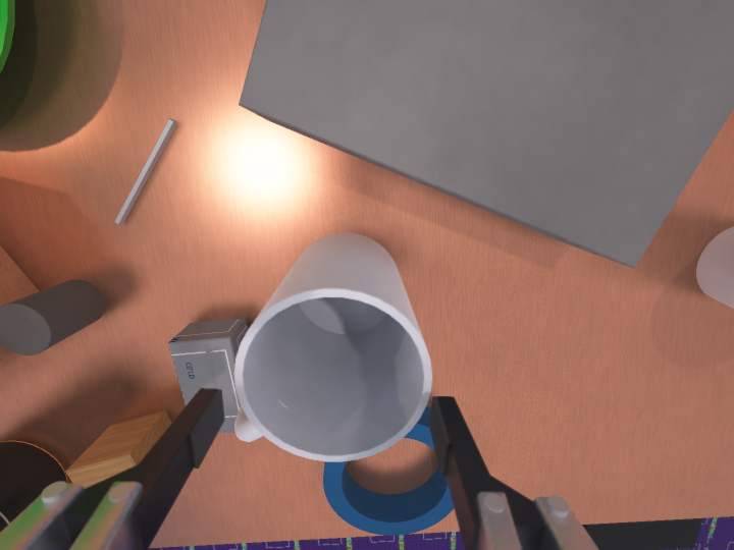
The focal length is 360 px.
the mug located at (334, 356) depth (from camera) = 212 millimetres
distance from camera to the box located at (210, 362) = 218 millimetres
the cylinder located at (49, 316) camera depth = 197 millimetres
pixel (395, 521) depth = 265 millimetres
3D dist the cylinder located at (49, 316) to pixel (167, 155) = 111 millimetres
